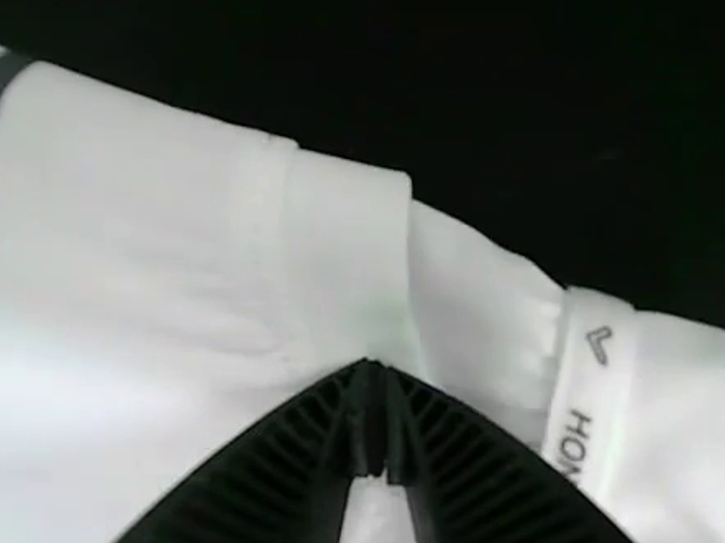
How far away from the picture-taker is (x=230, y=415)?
124mm

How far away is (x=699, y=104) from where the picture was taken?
0.12 meters

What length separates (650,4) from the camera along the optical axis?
11.9 centimetres

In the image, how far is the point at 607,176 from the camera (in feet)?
0.40

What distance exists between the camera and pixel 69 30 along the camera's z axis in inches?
4.82

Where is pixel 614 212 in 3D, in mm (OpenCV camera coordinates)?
(42, -10, 123)

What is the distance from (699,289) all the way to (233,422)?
3.22 inches

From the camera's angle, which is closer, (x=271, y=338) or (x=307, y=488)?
(x=307, y=488)

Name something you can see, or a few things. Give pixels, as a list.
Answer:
- white shirt (109,296)

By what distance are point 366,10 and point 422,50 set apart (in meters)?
0.01

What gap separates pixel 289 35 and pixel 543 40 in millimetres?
41

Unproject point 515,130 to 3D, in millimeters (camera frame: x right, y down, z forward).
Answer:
(25, -23, 121)

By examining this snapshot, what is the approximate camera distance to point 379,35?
0.394ft

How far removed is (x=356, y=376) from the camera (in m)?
0.12

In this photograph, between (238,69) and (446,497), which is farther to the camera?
(238,69)

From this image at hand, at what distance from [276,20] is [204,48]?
0.01m

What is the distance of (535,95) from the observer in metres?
0.12
